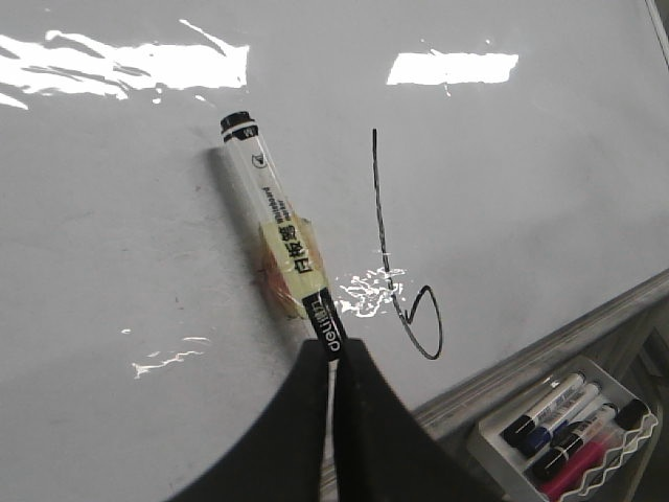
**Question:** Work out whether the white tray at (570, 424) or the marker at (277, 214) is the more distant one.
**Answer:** The white tray is deeper.

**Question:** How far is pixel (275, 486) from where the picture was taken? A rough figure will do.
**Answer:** It's 6 centimeters away.

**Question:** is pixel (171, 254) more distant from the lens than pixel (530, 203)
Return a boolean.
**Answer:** false

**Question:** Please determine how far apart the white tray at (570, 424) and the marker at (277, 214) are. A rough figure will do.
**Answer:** roughly 44 centimeters

